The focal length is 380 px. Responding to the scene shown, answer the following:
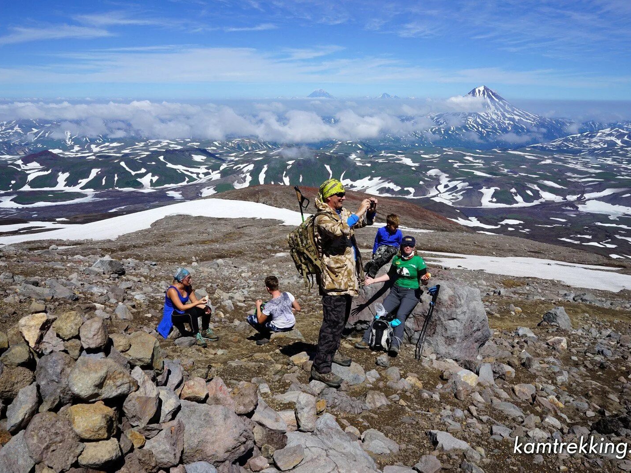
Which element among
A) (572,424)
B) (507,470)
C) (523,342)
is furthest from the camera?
(523,342)

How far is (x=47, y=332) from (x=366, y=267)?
8.59 metres

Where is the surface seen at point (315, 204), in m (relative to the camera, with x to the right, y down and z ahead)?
(0.01, -0.56, 6.71)

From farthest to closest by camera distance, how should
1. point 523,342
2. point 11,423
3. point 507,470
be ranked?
point 523,342 → point 507,470 → point 11,423

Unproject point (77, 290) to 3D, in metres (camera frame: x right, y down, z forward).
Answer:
(-6.97, 1.59, 11.26)

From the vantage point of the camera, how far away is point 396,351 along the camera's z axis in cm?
867

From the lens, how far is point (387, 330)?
8.90 m

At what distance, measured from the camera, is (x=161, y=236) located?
36108mm

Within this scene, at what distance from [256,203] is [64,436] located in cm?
5611

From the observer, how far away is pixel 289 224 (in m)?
44.6

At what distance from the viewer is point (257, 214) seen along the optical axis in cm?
5020

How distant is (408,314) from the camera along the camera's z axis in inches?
360

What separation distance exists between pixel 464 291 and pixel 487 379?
2.20m

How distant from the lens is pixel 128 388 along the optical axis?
179 inches

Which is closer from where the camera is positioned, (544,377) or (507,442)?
(507,442)

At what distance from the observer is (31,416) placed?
4243mm

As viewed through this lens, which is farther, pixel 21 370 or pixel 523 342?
pixel 523 342

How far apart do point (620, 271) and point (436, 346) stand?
3793 centimetres

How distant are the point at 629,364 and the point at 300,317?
28.5 ft

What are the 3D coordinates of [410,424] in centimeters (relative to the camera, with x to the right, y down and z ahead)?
(161, 319, 646)

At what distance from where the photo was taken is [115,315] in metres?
9.97

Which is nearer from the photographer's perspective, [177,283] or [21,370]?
[21,370]

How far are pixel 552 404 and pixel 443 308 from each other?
9.37 feet
